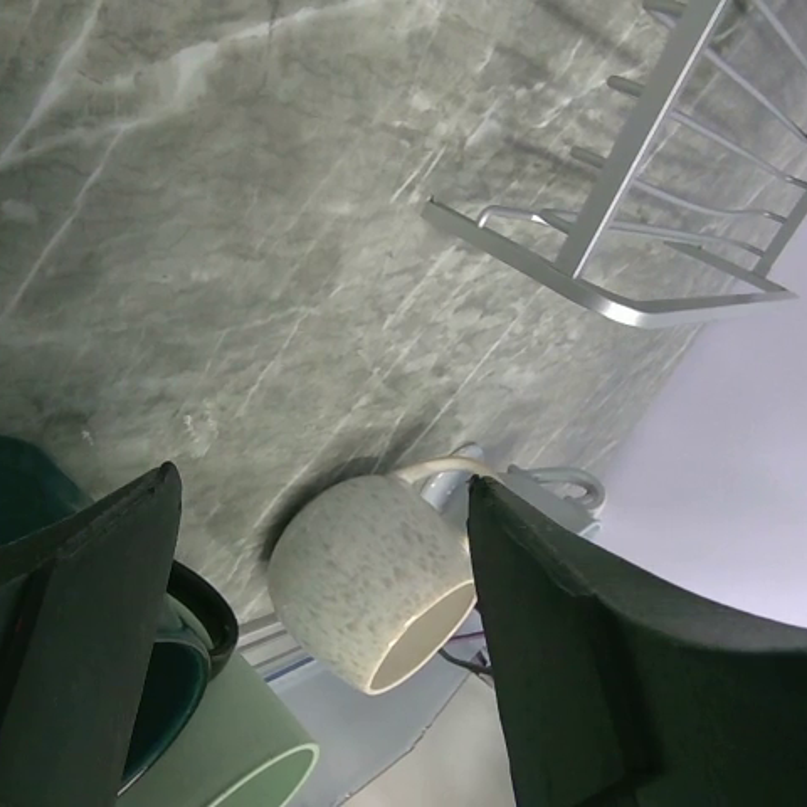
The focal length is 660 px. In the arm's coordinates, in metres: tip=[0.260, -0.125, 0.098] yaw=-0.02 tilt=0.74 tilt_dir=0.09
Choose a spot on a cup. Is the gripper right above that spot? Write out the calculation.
Cup: at (372, 584)
Going straight down, the gripper lands at: (127, 303)
Offset right in the image ≈ 0.049 m
Offset up in the image ≈ -0.145 m
Image right, in the arm's axes = (cos(yaw), sin(yaw)) = (cos(-0.02), sin(-0.02)) = (1.000, -0.020)
Image up, in the arm's axes = (-sin(yaw), cos(yaw)) = (0.020, 1.000)
Move = offset right × image right + offset up × image up = 0.049 × (1.000, -0.020) + (-0.145) × (0.020, 1.000) = (0.046, -0.146) m
New position = tip + move = (0.260, -0.125) + (0.046, -0.146) = (0.306, -0.271) m
Length of the move = √(0.046² + (-0.146)²) = 0.153 m
Lined up (within 0.02 m)? 0.153 ≥ 0.02, so no
